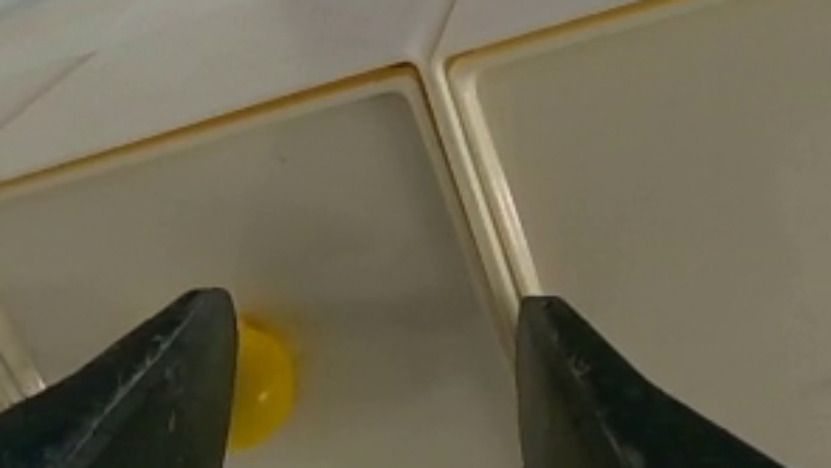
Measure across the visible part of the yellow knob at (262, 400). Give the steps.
Physical size ≈ 1.6 cm
Opposite edges: (258, 443), (270, 334)
Apparent size = √((270 − 258)² + (443 − 334)²) = 110 px
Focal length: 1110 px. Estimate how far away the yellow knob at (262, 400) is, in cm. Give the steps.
Distance = focal length × physical size ÷ apparent size = 1110 × 1.6 ÷ 110 = 16.1 cm
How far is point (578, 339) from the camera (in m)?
0.122
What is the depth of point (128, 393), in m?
0.104
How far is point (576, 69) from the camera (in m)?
0.138
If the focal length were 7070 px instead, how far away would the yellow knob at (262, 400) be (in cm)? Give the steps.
Distance = focal length × physical size ÷ apparent size = 7070 × 1.6 ÷ 110 = 102.8 cm
